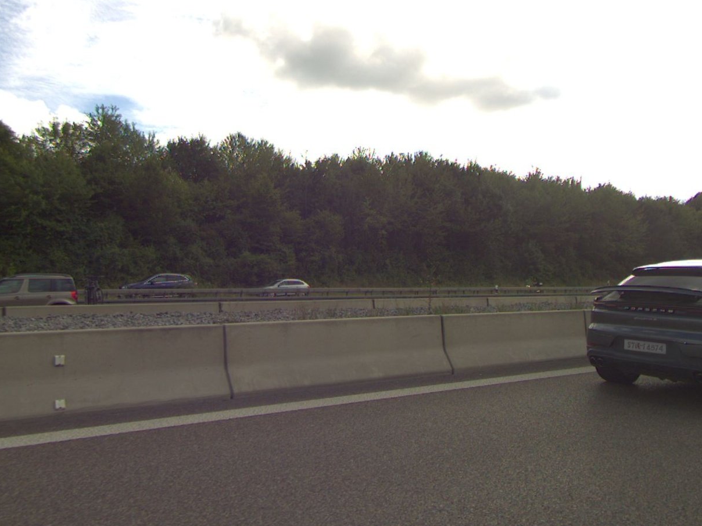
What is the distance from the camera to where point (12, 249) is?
141 ft

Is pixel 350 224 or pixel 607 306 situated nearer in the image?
pixel 607 306

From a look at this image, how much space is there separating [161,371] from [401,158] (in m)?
74.2

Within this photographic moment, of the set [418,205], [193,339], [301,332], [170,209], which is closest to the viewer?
[193,339]

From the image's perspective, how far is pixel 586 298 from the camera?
5839 mm

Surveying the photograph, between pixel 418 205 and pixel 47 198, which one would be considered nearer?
pixel 47 198

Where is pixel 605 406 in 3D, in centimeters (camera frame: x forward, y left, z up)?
(568, -235, -130)

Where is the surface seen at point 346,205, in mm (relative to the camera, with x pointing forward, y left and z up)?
(64611, 601, 6181)

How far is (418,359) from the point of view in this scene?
8.19 m

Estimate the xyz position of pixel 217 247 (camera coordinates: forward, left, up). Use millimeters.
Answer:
(52320, 12509, 1416)

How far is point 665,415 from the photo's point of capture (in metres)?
5.43

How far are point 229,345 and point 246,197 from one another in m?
56.4

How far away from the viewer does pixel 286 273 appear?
186 feet

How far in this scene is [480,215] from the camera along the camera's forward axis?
7560 centimetres

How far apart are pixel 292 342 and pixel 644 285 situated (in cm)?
379

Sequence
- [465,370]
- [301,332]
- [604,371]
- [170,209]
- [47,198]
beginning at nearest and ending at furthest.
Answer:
[604,371] → [301,332] → [465,370] → [47,198] → [170,209]

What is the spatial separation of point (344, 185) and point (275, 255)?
1301 centimetres

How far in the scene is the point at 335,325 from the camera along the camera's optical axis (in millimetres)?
7535

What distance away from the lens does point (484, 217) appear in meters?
73.9

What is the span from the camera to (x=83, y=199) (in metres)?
50.2

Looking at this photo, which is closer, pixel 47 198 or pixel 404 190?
pixel 47 198

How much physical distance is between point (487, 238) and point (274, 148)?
28.4 meters

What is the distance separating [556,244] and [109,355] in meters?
83.5
